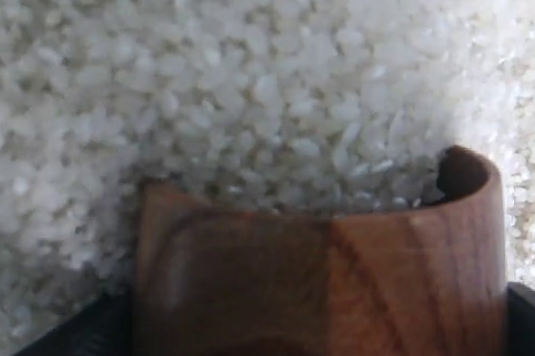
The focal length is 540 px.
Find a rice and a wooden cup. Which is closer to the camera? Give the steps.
Rice: pixel (282, 84), depth ≈ 10.2 cm
Wooden cup: pixel (319, 354), depth ≈ 7.8 cm
Comparison: 7.8 < 10.2
Answer: wooden cup
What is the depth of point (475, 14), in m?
0.117
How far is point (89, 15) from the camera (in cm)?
8.8
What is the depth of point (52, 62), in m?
0.088
